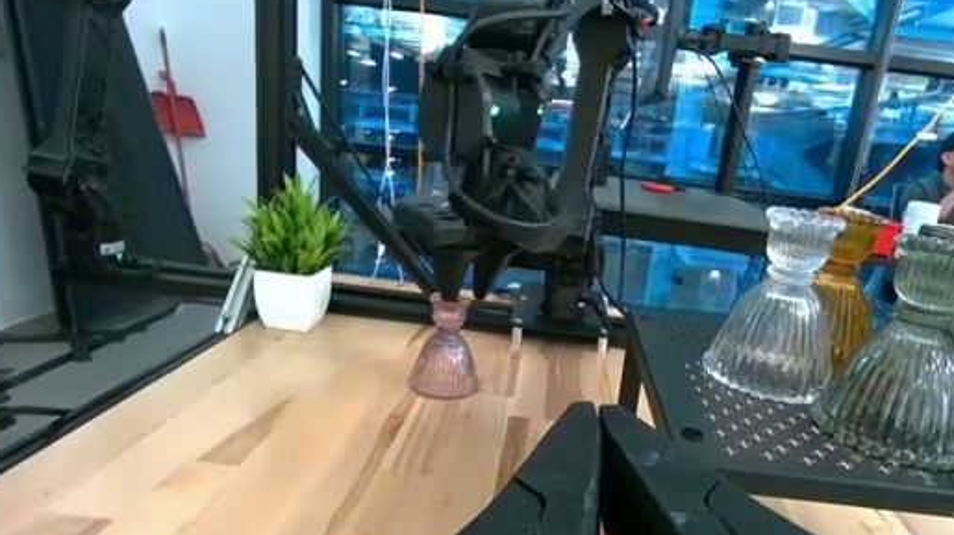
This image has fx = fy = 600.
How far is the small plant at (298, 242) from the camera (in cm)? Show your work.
Physical span ≈ 10.3 cm
Endpoints: (255, 201), (324, 266)
Span in pixels = √((324 - 255)² + (266 - 201)²) = 95 px
Distance = focal length × physical span / span in pixels = 600 × 10.3 / 95 = 65.1 cm
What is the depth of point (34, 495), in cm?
36.7
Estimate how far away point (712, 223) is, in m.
1.038
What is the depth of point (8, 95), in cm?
213.7
